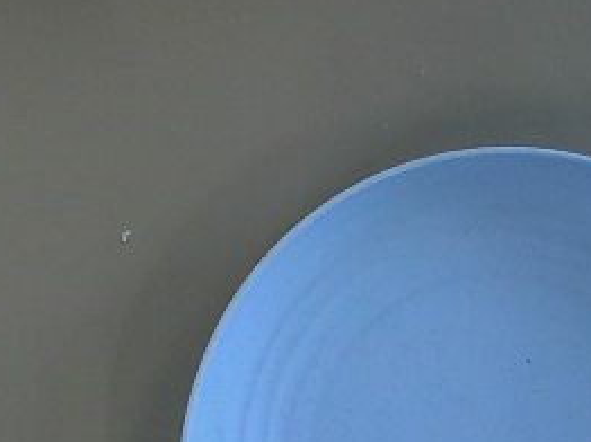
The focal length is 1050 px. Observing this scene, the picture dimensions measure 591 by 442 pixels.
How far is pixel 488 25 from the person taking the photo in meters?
0.392

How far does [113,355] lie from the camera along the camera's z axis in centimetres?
38.5

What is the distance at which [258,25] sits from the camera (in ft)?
1.272

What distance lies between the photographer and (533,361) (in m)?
0.386

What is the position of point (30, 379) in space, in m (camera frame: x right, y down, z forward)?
(-0.096, 0.058, 0.383)

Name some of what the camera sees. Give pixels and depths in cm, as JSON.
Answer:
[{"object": "pale blue plate", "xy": [513, 416], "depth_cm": 38.6}]

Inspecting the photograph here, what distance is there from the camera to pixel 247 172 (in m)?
0.388

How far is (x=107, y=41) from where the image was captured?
1.263 ft

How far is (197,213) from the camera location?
38.7 centimetres

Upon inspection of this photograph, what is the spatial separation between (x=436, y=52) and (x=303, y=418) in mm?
143

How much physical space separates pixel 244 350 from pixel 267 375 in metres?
0.013

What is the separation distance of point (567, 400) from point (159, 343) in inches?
5.85

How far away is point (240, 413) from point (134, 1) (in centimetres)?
15.6

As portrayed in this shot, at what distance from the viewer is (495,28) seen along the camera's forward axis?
39.3 centimetres

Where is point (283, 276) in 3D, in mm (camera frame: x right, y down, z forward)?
(-4, 19, 369)
